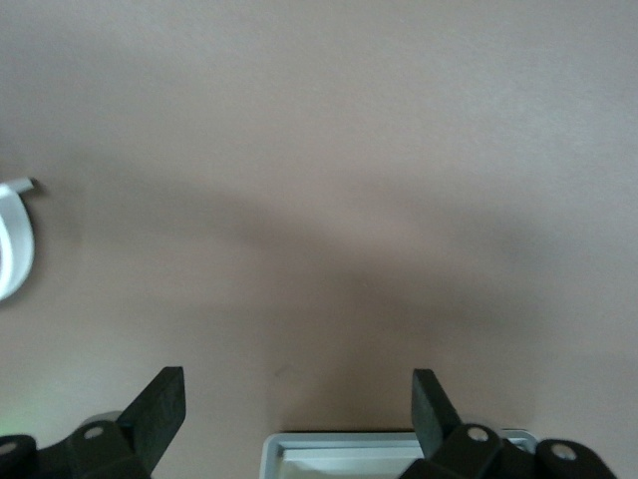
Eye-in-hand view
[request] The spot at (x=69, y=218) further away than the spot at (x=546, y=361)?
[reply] Nope
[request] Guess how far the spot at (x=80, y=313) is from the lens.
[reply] Approx. 34.9 cm
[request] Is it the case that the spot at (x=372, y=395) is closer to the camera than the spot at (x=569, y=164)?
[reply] Nope
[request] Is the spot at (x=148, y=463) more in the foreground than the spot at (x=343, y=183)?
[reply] Yep
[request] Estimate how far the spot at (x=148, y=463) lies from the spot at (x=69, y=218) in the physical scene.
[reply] Approx. 26.5 cm
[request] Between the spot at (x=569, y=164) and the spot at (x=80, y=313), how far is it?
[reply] Approx. 43.8 cm
